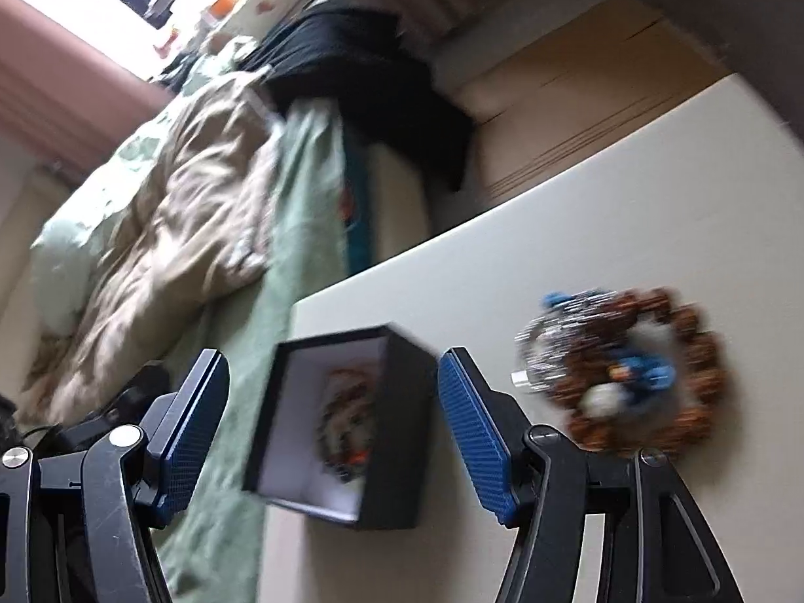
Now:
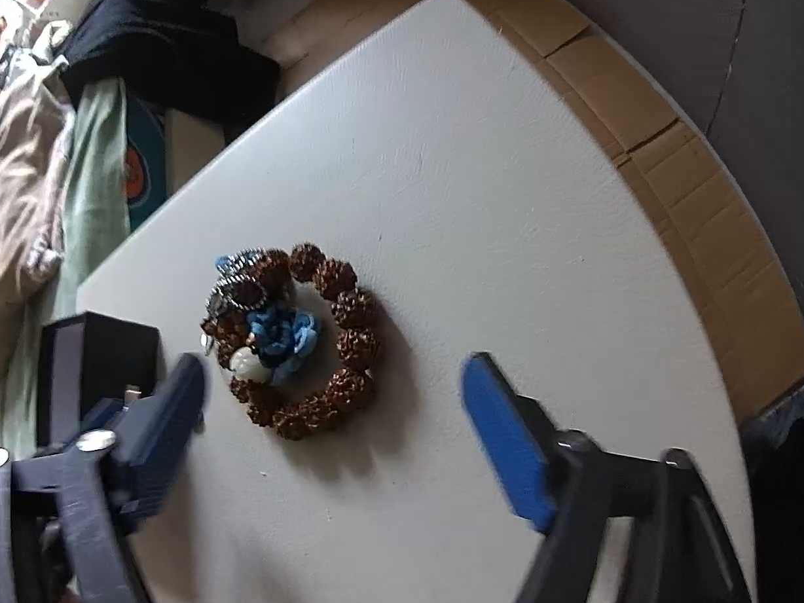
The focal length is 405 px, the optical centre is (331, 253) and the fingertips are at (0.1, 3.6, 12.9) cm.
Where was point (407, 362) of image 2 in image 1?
[737, 404]
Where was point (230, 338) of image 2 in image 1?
[583, 373]
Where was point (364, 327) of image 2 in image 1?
[712, 370]
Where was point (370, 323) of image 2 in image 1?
[714, 367]
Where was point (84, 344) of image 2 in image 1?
[383, 364]
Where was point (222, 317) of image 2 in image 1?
[580, 350]
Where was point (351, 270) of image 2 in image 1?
[705, 317]
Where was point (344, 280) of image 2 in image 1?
[699, 325]
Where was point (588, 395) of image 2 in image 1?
out of view
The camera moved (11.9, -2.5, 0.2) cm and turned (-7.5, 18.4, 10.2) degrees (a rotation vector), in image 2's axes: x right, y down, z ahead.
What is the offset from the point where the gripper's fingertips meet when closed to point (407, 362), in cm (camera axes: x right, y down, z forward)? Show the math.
In image 1: (737, 404)
Lens distortion: too large to triangulate
Estimated depth ≈ 15.8 cm
Right of the camera ≈ 3.1 cm
Down from the camera ≈ 4.4 cm
Offset = (right, down, depth) - fingertips = (3.1, 4.4, 15.8) - (0.1, 3.6, 12.9) = (3.0, 0.8, 2.9) cm
Between the fingers? no
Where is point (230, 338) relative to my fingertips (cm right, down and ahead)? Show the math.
In image 1: (583, 373)
Lens distortion: too large to triangulate
Estimated depth ≈ 18.9 cm
Right of the camera ≈ -4.9 cm
Down from the camera ≈ 4.2 cm
Offset = (right, down, depth) - fingertips = (-4.9, 4.2, 18.9) - (0.1, 3.6, 12.9) = (-5.0, 0.6, 6.0) cm
Between the fingers? no
